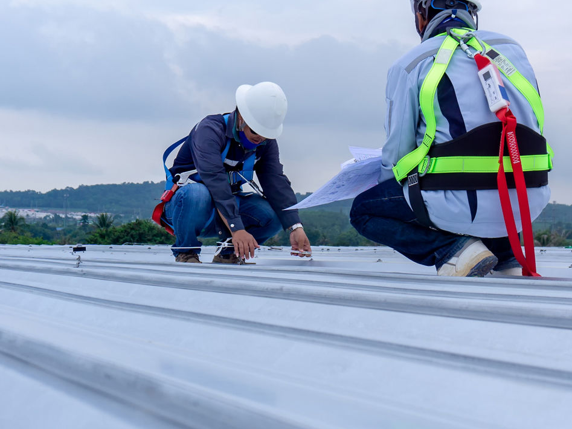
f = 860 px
* **true width of the green safety harness:** 0.48 m
* **longest extent of the green safety harness:** 0.81 m
